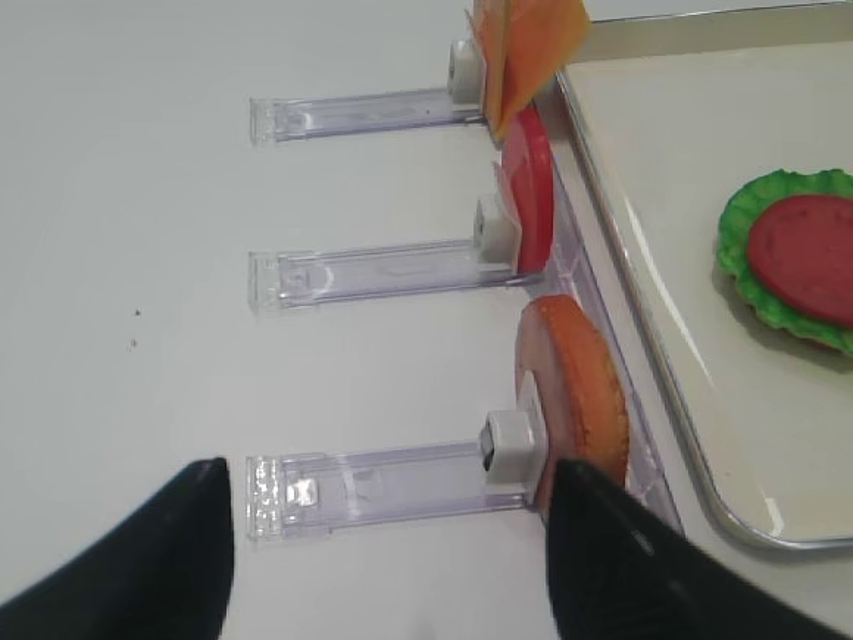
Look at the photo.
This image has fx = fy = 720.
To reach the tomato slice near (802, 236), the hand has to go right.
The remaining forward travel before the fingers are even with the tomato slice near (802, 236) is 26.3cm.
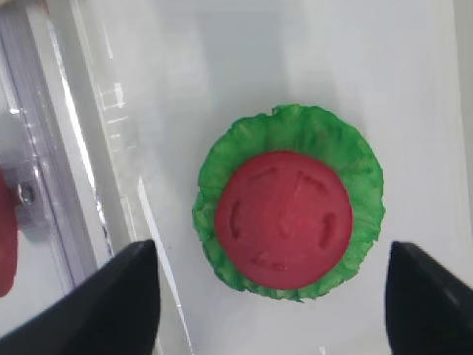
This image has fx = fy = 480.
The remaining forward travel before the fingers are even with the tomato slice near (283, 217) is 14.7cm.
